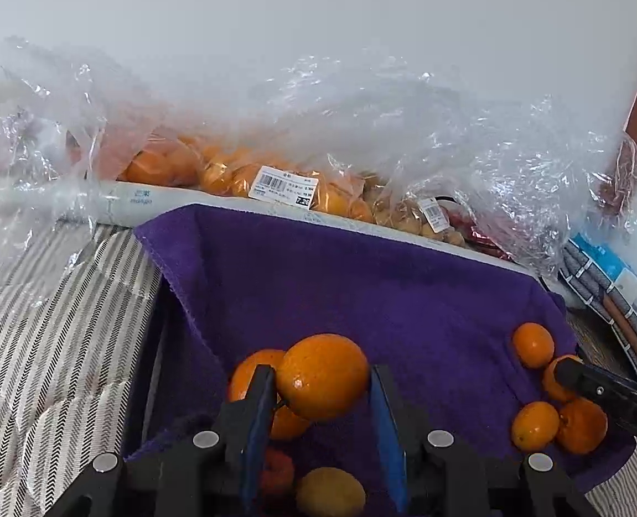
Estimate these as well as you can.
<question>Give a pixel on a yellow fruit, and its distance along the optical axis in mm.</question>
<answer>(330, 494), 104 millimeters</answer>
